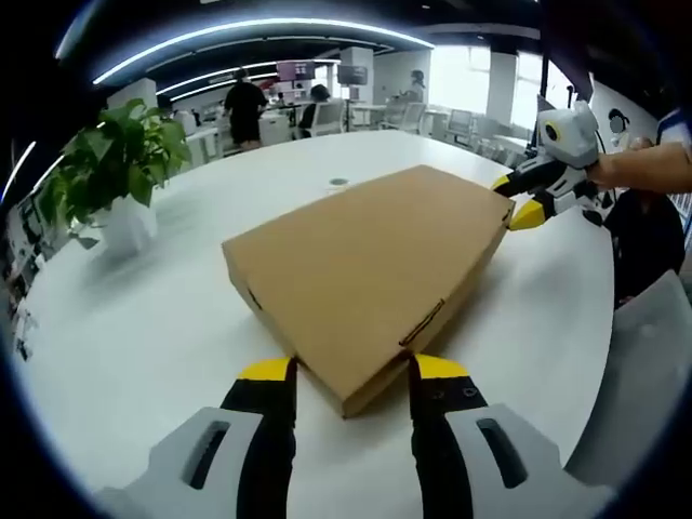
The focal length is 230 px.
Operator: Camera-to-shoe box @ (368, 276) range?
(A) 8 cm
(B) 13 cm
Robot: (B)
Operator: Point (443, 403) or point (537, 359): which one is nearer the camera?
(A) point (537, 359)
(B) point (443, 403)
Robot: (B)
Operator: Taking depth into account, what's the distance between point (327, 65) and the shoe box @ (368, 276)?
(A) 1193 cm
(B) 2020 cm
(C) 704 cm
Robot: (C)
